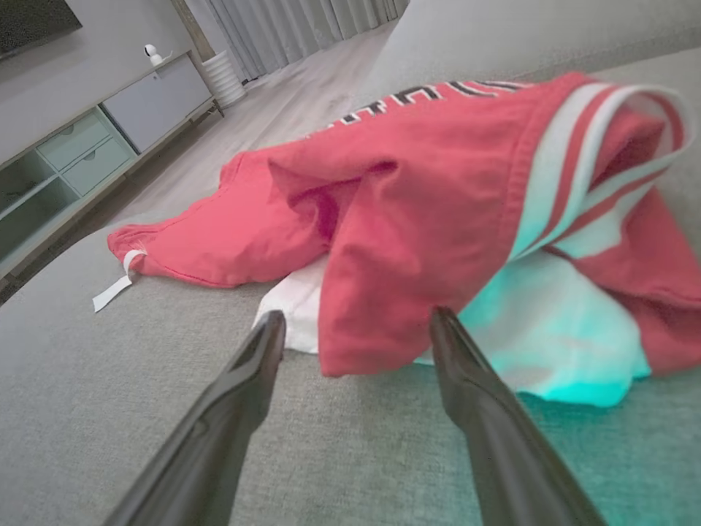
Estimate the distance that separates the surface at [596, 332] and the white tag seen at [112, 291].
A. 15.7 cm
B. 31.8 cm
B
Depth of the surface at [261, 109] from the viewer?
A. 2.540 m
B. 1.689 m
A
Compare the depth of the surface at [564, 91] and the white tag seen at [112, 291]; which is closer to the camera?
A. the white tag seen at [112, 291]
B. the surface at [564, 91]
B
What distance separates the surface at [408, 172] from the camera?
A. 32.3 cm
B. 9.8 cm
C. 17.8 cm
B
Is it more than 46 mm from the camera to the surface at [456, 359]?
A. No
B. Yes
B
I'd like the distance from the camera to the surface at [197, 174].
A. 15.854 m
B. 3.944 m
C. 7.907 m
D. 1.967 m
D
